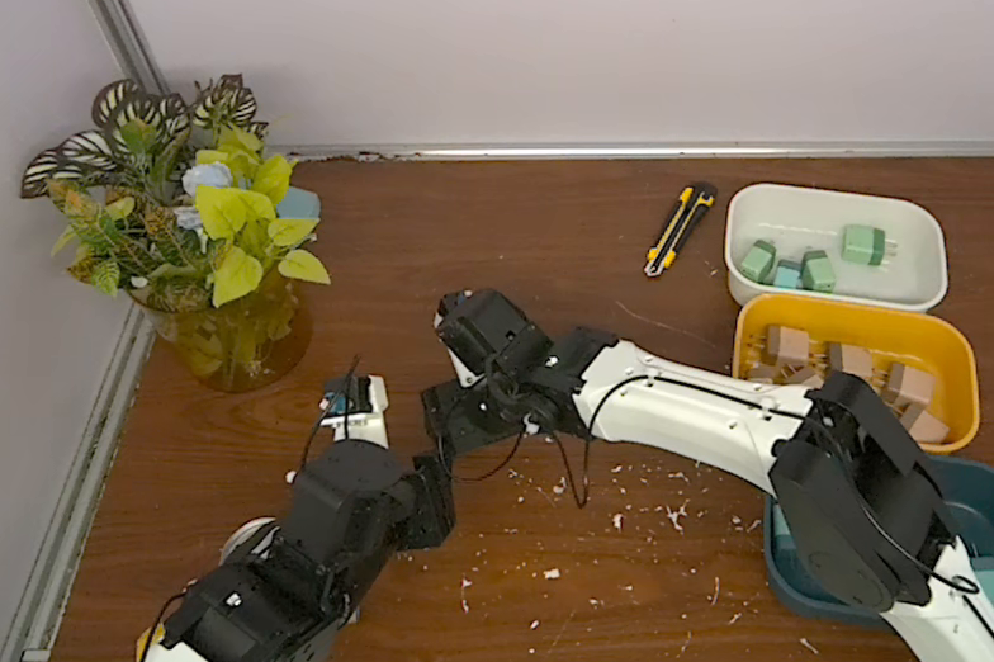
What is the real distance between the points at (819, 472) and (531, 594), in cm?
41.9
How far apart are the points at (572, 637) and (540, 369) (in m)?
0.294
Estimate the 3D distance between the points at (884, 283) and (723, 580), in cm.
41.5
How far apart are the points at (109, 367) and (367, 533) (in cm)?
63.4
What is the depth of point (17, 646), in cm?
89.5
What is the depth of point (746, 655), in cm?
83.2
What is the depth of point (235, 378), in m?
1.004
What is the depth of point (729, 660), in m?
0.830
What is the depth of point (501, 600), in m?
0.864
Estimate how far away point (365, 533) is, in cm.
61.0
